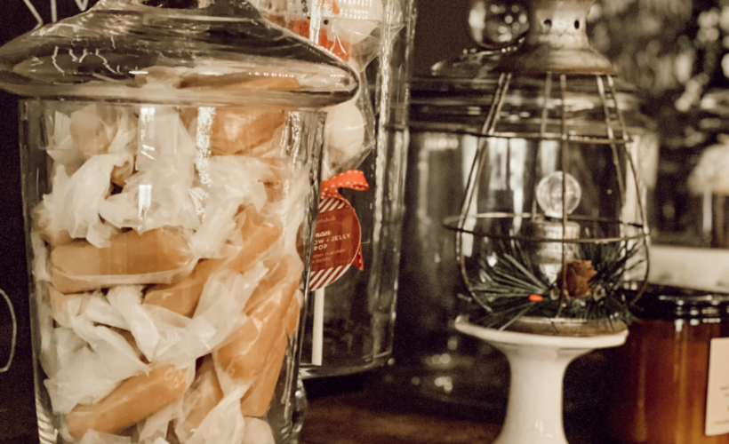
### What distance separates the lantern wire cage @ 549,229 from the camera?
The depth is 679 millimeters.

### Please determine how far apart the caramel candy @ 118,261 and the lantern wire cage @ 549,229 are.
About 287 millimeters, straight-line.

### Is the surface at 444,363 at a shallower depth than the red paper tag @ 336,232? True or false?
False

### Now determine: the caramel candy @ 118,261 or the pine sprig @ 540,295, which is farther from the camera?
the pine sprig

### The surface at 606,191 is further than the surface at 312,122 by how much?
by 210 millimeters

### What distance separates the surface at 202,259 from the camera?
I'd estimate 492 millimeters.

